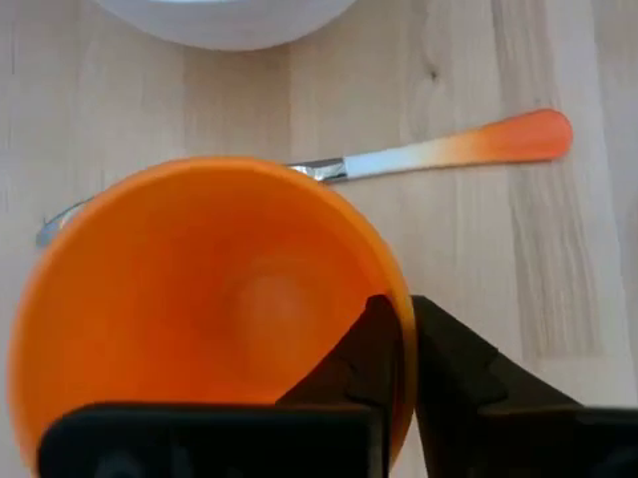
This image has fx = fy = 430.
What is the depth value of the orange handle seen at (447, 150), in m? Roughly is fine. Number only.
0.18
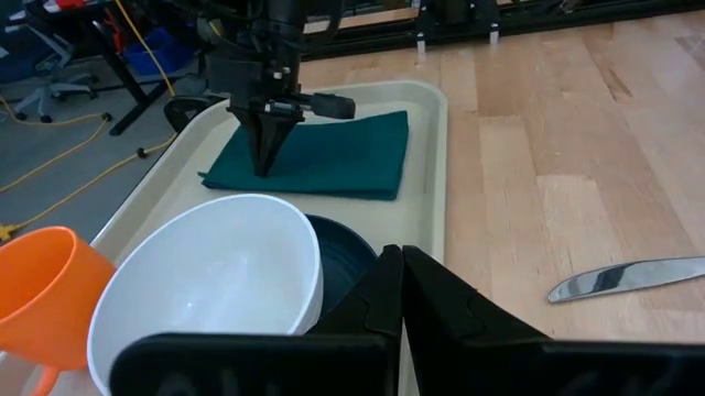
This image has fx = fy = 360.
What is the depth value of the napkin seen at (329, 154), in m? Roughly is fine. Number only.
0.40
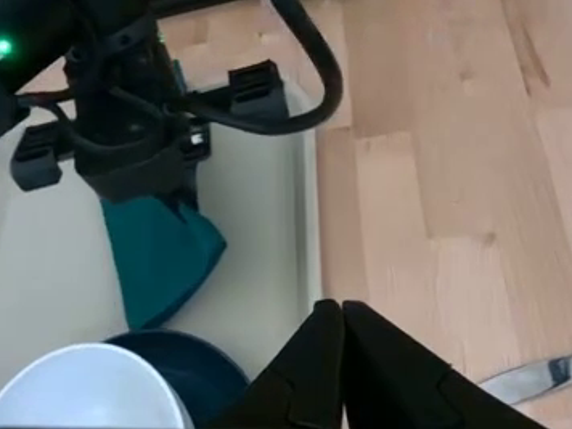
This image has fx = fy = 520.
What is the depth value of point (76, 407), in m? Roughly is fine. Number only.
0.34
